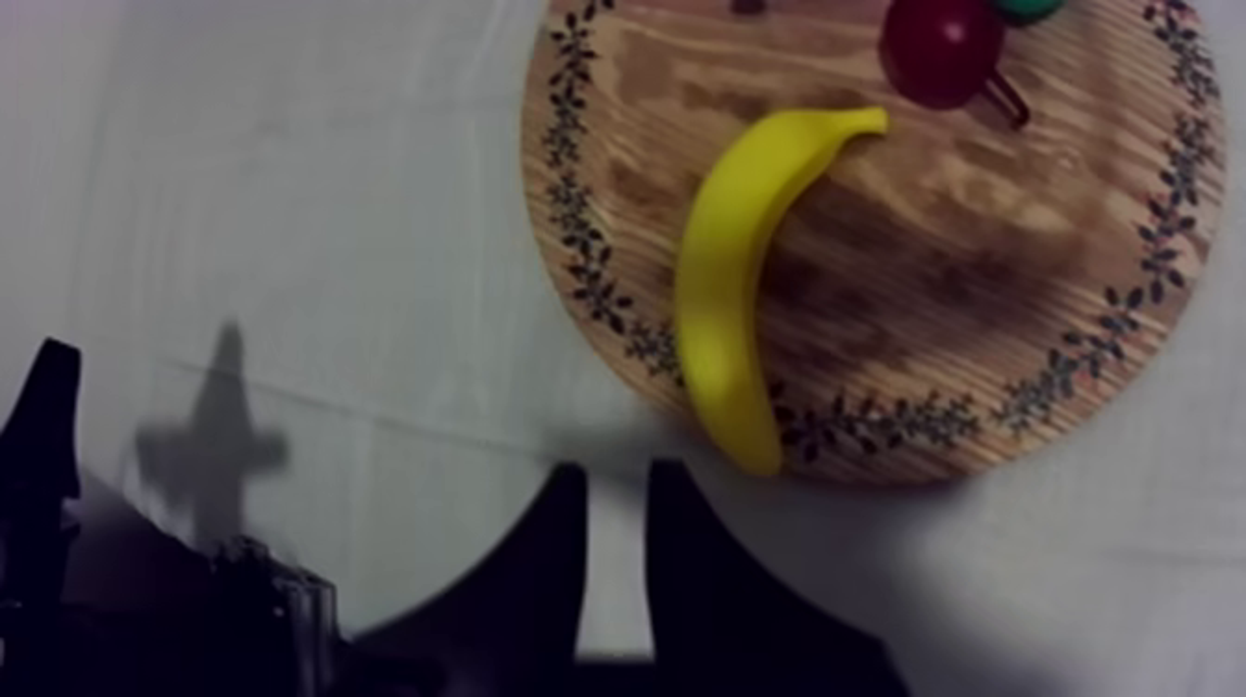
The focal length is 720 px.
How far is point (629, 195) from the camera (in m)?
0.307
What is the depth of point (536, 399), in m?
0.330
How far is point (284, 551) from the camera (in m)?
0.397
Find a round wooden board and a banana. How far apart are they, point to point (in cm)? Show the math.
Round wooden board: pixel (963, 241), depth: about 25.8 cm
Banana: pixel (742, 278), depth: about 26.0 cm
Offset in the image plane: about 8.9 cm
Depth offset = 26.0 - 25.8 = 0.2 cm
Distance = sqrt(offset in the image plane^2 + depth offset^2) = sqrt(8.9^2 + 0.2^2) = 8.9 cm
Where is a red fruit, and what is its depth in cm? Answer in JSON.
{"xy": [942, 49], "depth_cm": 22.6}
